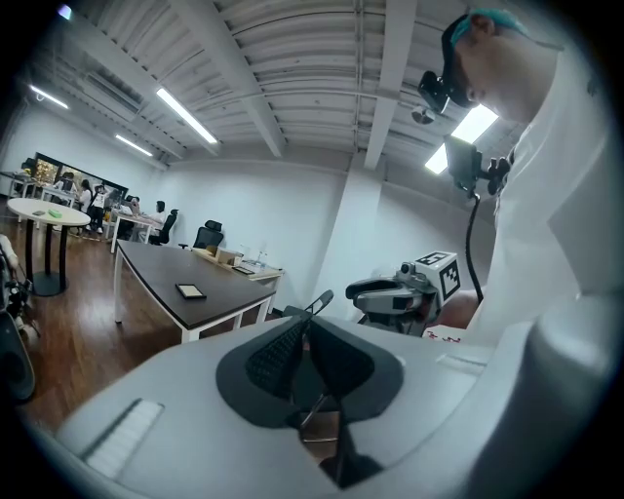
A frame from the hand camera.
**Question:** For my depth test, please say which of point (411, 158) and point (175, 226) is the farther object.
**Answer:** point (175, 226)

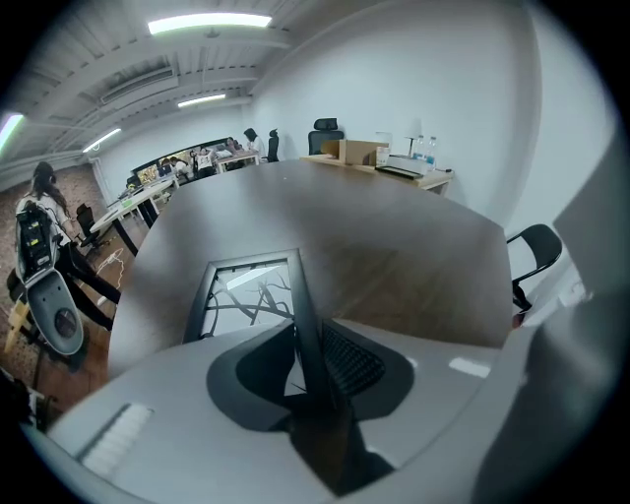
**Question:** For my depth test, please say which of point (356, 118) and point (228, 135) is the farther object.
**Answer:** point (228, 135)

